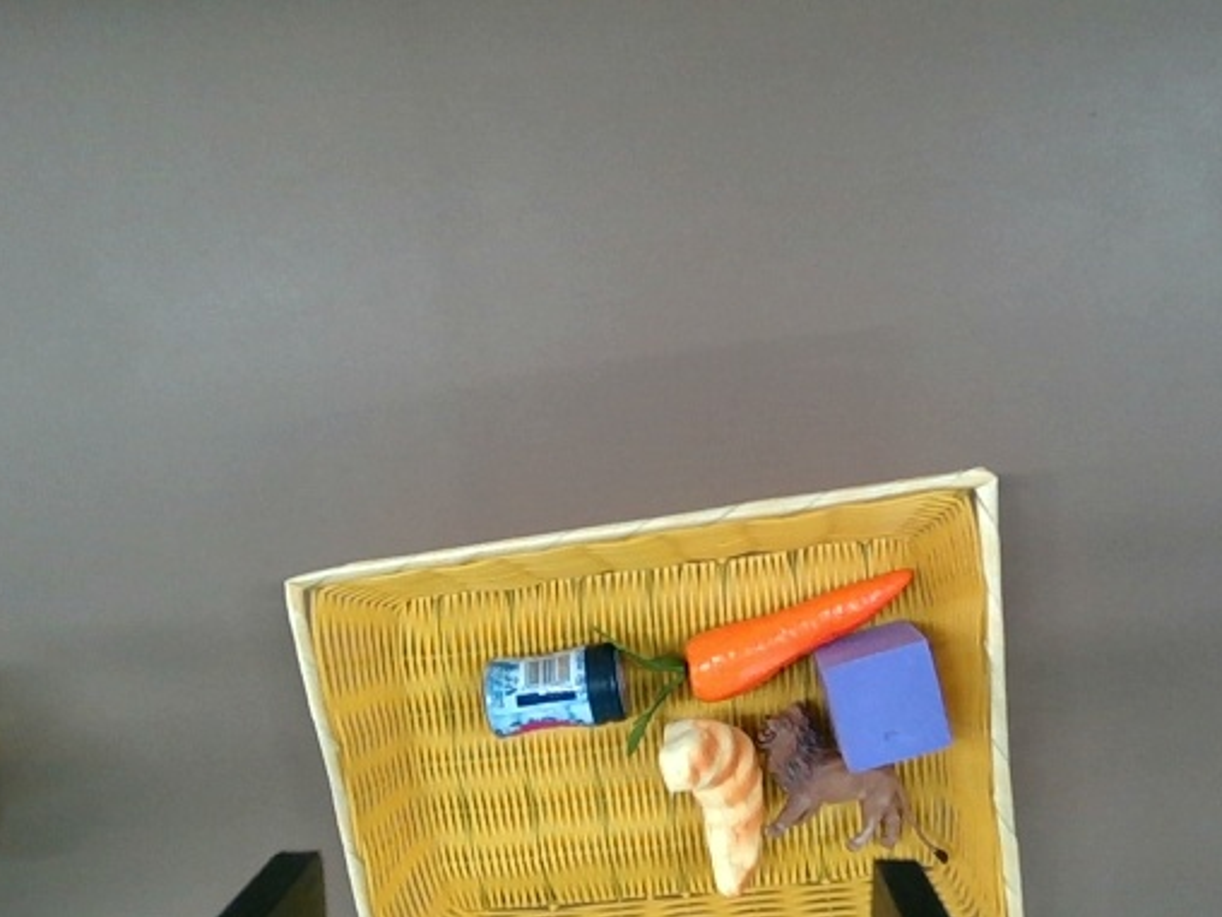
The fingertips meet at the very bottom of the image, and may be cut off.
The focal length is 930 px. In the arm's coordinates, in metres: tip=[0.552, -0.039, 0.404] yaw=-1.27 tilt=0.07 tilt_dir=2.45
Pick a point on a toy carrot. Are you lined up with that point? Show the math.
Toy carrot: pixel (730, 658)
Spot straight below the gripper: (682, 548)
Error right in the image: about 0.025 m
Error up in the image: about -0.064 m
Image right, in the arm's axes = (cos(yaw), sin(yaw)) = (cos(-1.27), sin(-1.27)) = (0.296, -0.955)
Image up, in the arm's axes = (-sin(yaw), cos(yaw)) = (0.955, 0.296)
Move = error right * image right + error up * image up = 0.025 * (0.296, -0.955) + (-0.064) * (0.955, 0.296) = (-0.054, -0.043) m
Goal = tip + move = (0.552, -0.039) + (-0.054, -0.043) = (0.498, -0.082) m
Distance to move = sqrt((-0.054)^2 + (-0.043)^2) = 0.069 m
Lined up (within 0.02 m)? 0.069 >= 0.02, so no
